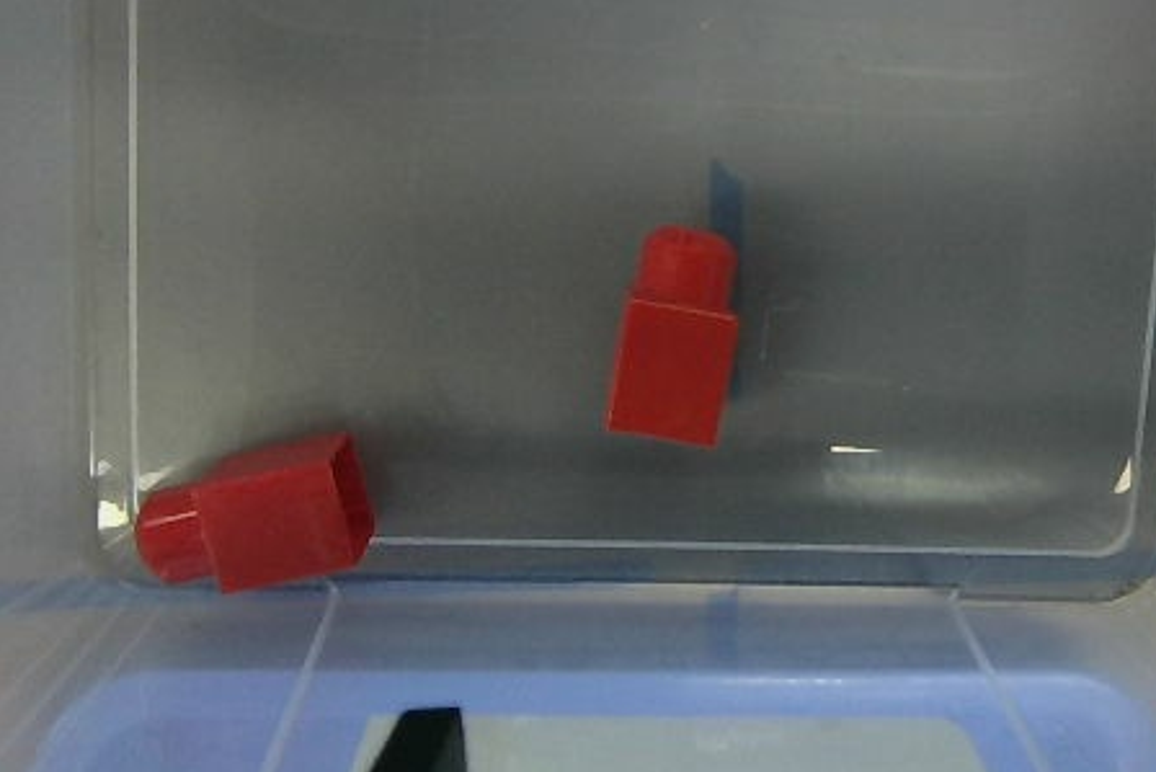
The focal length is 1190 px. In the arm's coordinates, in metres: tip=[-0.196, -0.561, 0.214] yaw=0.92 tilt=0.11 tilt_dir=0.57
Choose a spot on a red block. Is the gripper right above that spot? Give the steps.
Red block: at (282, 512)
Where the gripper would land: (727, 414)
Offset right in the picture ~ -0.120 m
Offset up in the picture ~ -0.022 m
Picture right, in the arm's axes = (cos(yaw), sin(yaw)) = (cos(0.92), sin(0.92)) = (0.606, 0.796)
Picture up, in the arm's axes = (-sin(yaw), cos(yaw)) = (-0.796, 0.606)
Move = offset right * picture right + offset up * picture up = -0.120 * (0.606, 0.796) + (-0.022) * (-0.796, 0.606) = (-0.055, -0.109) m
Goal = tip + move = (-0.196, -0.561) + (-0.055, -0.109) = (-0.251, -0.670) m
Distance to move = sqrt((-0.055)**2 + (-0.109)**2) = 0.122 m
Lined up (within 0.02 m)? 0.122 >= 0.02, so no
